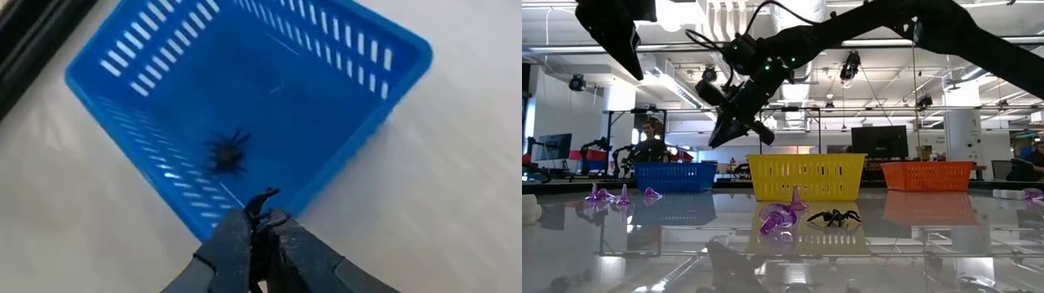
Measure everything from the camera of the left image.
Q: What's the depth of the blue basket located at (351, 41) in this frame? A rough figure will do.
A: 18 cm.
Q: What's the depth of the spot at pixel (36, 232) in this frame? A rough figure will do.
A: 26 cm.
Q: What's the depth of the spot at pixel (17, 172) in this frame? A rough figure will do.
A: 28 cm.
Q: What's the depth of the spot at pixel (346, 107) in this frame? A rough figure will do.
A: 21 cm.
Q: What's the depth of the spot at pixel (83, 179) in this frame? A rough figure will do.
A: 26 cm.
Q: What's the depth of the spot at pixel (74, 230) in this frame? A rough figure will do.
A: 25 cm.
